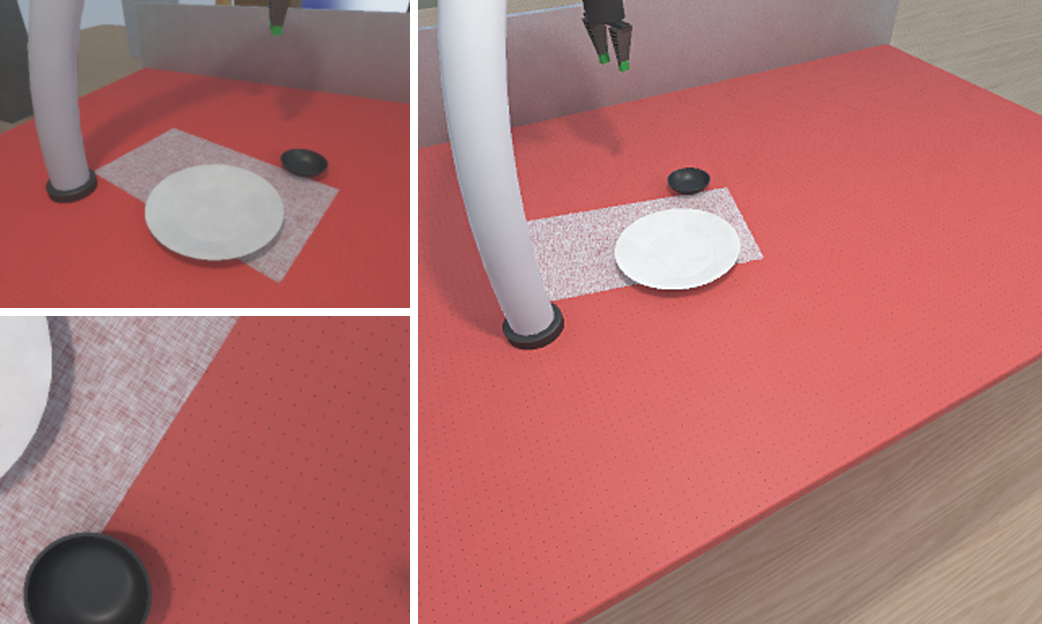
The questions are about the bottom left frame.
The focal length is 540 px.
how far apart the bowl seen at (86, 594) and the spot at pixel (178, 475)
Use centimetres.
11.3 cm
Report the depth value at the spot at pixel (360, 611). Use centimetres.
43.1 cm
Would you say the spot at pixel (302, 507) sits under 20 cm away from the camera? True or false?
false
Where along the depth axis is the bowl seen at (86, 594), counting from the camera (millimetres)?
431 mm
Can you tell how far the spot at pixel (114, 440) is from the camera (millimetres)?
414 mm
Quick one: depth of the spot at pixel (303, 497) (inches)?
16.4 in
